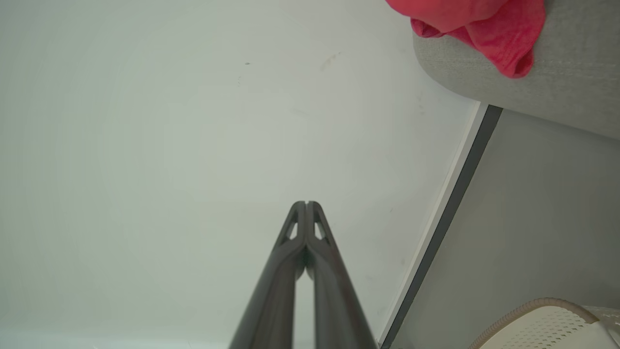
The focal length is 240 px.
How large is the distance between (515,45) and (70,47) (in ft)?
2.318

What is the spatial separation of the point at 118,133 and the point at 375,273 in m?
0.822

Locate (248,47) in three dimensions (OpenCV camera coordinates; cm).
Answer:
(-11.7, -29.3, 46.9)

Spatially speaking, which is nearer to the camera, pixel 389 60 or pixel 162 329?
pixel 389 60

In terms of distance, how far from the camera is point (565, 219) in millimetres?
406

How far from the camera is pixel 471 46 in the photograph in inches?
8.91

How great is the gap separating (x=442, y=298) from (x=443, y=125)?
0.525 metres

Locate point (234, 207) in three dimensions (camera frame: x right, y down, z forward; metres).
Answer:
(-0.201, 0.037, 0.647)

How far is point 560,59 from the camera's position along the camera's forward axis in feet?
0.494

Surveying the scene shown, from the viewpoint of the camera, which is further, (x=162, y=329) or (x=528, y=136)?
(x=162, y=329)

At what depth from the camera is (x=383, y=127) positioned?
0.559m

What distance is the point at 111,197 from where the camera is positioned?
60.6 cm

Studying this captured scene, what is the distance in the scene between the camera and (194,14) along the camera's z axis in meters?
0.435

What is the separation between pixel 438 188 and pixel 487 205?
122mm

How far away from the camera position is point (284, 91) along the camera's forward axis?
1.677ft

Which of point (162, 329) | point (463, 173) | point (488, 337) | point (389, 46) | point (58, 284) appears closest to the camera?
point (488, 337)

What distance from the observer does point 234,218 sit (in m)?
0.666

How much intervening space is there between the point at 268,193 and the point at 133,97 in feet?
1.193

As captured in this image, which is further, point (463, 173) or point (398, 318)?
point (398, 318)

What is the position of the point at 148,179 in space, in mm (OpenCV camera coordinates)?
(-400, -35, 592)

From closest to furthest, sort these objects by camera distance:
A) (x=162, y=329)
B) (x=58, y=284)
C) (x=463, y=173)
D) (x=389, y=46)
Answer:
(x=389, y=46) → (x=463, y=173) → (x=58, y=284) → (x=162, y=329)

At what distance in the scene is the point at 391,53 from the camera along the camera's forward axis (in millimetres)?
484

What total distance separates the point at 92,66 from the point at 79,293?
74.9cm
